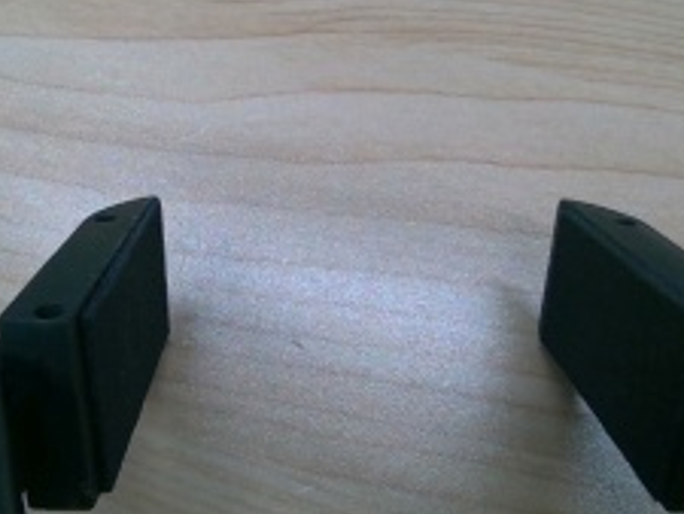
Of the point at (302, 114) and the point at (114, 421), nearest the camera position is the point at (114, 421).
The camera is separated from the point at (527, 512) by 3.9 inches.
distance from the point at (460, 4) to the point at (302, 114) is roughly 1.8 inches
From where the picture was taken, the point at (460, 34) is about 5.5 inches away.
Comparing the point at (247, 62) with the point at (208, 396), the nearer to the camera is the point at (208, 396).
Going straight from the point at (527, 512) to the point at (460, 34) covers 3.7 inches.
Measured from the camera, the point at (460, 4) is 5.6 inches away.
